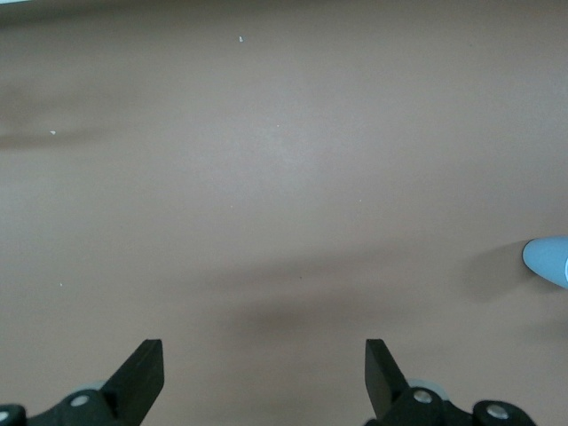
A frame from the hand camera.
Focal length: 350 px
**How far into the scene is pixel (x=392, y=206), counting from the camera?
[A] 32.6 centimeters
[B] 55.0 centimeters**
[B]

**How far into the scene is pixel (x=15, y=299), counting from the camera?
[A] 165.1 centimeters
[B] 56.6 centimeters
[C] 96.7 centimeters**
[B]

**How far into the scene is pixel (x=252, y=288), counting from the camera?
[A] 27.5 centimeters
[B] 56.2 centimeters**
[B]

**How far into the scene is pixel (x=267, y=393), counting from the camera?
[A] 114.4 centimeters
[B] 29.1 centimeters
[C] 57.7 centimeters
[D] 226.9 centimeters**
[C]

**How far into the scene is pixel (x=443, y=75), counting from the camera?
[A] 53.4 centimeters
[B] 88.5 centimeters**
[A]

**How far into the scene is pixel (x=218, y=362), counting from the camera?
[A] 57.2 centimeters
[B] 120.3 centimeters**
[A]

